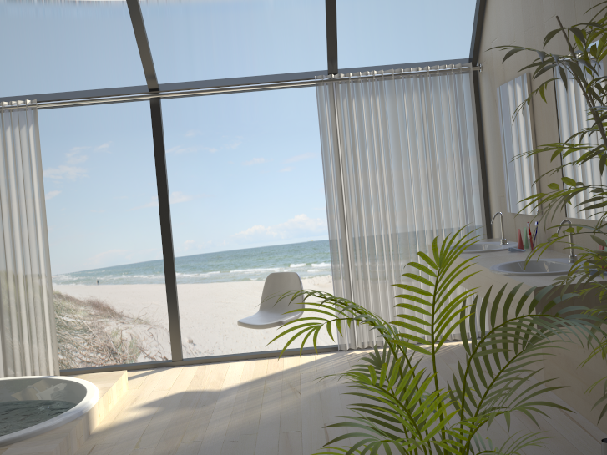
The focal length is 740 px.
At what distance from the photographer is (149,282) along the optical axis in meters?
15.7

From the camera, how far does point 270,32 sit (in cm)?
1573

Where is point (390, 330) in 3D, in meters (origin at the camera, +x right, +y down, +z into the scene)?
(0.24, 0.29, 2.10)

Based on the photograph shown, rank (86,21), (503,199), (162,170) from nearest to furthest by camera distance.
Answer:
(503,199) → (162,170) → (86,21)

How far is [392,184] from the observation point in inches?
218

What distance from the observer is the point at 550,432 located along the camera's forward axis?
3.60 meters

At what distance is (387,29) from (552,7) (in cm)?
1190

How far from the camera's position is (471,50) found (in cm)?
556

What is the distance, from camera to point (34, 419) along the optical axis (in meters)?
4.54

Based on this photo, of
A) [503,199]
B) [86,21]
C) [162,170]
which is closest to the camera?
[503,199]

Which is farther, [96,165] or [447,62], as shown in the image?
[96,165]

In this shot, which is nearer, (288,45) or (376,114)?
(376,114)

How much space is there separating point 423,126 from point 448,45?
10.4 m

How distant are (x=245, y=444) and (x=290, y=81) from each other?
2.85m

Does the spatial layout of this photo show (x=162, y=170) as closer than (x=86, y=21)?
Yes

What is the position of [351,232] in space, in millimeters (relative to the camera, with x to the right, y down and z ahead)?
(364, 36, 5558)

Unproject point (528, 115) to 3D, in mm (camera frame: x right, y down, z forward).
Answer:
(1373, -684, 4478)

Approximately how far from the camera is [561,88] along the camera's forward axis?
3963 millimetres

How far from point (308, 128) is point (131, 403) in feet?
38.0

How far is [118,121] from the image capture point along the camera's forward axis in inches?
606

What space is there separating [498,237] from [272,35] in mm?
11258

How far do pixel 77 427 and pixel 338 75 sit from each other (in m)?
3.04

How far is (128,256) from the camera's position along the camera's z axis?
50.9 ft
